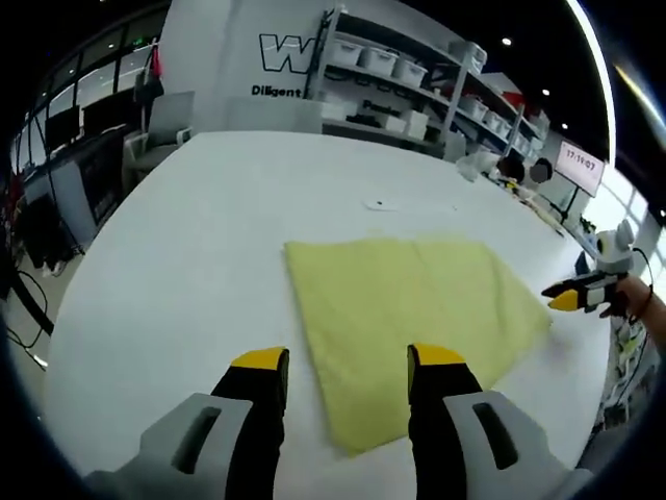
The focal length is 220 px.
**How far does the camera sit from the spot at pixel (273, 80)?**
roughly 69.0 inches

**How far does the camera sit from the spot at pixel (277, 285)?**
roughly 8.2 inches

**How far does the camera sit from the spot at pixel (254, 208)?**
roughly 12.0 inches

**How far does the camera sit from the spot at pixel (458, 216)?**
roughly 17.8 inches

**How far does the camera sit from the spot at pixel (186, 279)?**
roughly 7.3 inches

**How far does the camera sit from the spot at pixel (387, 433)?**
roughly 4.5 inches

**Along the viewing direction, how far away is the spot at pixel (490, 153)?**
roughly 58.8 inches

